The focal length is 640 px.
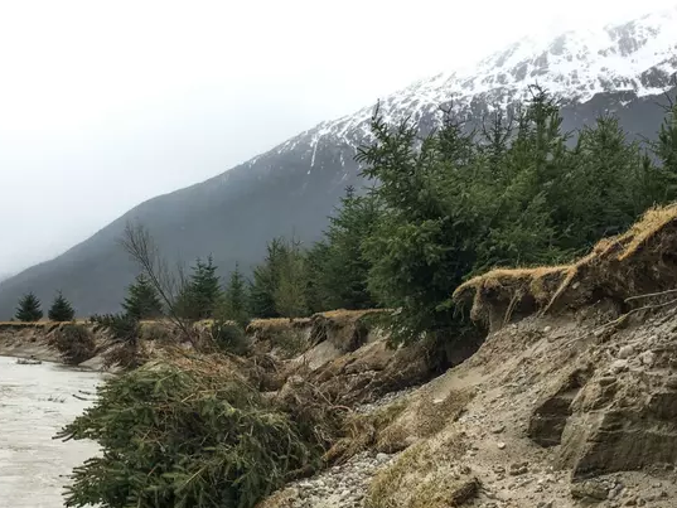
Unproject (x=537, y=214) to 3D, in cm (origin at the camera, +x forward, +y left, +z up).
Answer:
(1978, -569, 105)

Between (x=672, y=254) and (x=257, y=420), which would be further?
(x=257, y=420)

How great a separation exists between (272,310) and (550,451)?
4834 cm

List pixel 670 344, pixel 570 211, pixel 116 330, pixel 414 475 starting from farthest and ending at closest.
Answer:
pixel 116 330, pixel 570 211, pixel 414 475, pixel 670 344

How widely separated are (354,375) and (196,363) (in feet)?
24.7

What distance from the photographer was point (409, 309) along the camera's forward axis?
58.0 feet

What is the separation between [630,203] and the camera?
86.7ft

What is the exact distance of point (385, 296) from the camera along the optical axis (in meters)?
17.9

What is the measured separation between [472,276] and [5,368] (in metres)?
47.0

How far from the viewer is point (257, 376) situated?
1838 cm

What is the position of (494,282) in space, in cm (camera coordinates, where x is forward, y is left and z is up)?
(1395, -321, -66)

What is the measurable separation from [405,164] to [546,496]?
12127mm

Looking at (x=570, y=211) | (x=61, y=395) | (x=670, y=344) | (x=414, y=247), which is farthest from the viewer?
(x=61, y=395)

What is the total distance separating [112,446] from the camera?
10.9m

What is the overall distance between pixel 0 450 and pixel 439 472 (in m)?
15.8

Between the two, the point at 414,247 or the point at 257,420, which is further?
the point at 414,247

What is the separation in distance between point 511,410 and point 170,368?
656 centimetres

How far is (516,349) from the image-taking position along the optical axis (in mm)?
11798

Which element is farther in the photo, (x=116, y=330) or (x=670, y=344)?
(x=116, y=330)

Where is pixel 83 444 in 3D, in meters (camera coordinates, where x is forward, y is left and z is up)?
(19.95, 8.46, -6.32)

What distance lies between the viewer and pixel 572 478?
681cm

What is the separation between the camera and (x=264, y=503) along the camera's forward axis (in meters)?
9.54

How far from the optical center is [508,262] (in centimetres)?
1674
